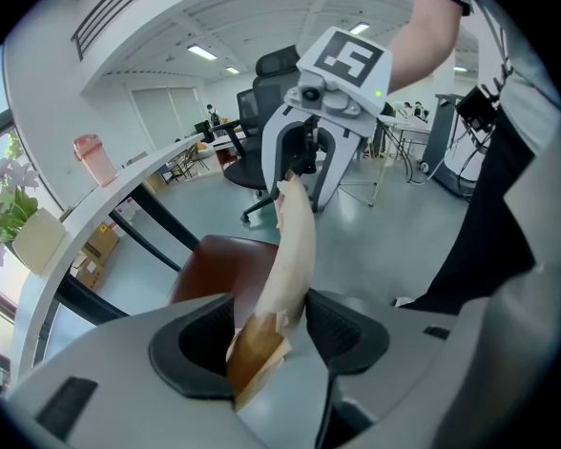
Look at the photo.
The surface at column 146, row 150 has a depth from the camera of 7.4 feet.
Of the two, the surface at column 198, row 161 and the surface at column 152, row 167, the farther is the surface at column 198, row 161.
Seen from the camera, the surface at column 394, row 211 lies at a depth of 3.5 feet.
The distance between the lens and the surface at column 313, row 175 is 5.1 feet.
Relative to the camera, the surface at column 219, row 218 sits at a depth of 4.3 feet.
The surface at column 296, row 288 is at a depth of 0.3 feet.
